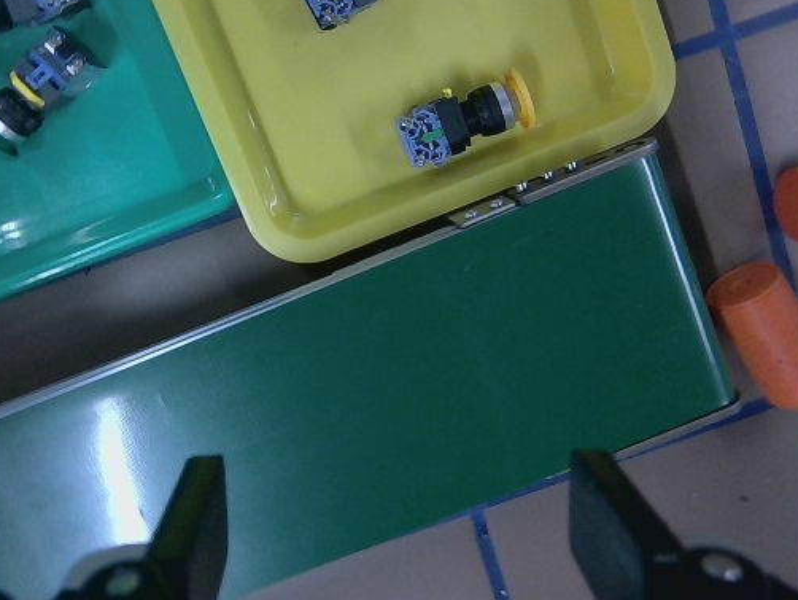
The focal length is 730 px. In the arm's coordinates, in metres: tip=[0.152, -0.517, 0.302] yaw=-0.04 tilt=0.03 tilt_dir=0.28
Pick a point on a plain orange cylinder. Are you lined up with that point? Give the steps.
Plain orange cylinder: pixel (784, 352)
Spot straight below the gripper: (352, 290)
Offset right in the image ≈ 0.262 m
Offset up in the image ≈ -0.050 m
Image right, in the arm's axes = (cos(yaw), sin(yaw)) = (cos(-0.04), sin(-0.04)) = (0.999, -0.040)
Image up, in the arm's axes = (-sin(yaw), cos(yaw)) = (0.040, 0.999)
Move = offset right · image right + offset up · image up = 0.262 · (0.999, -0.040) + (-0.050) · (0.040, 0.999) = (0.260, -0.060) m
New position = tip + move = (0.152, -0.517) + (0.260, -0.060) = (0.412, -0.577) m
Length of the move = √(0.260² + (-0.060)²) = 0.267 m
Lined up (within 0.02 m)? 0.267 ≥ 0.02, so no
